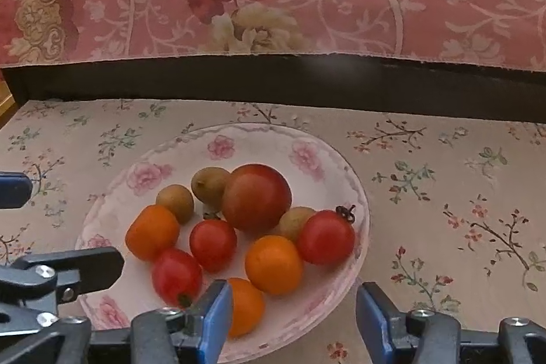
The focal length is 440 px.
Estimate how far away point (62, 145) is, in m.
0.382
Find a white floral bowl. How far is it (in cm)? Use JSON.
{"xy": [323, 181], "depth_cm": 28.0}
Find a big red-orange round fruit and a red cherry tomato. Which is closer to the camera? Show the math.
Big red-orange round fruit: pixel (258, 197), depth ≈ 25.4 cm
Red cherry tomato: pixel (326, 239), depth ≈ 22.6 cm
Compare the depths: 22.6 < 25.4
Closer: red cherry tomato
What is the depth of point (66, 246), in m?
0.295
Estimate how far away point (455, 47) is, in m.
0.288
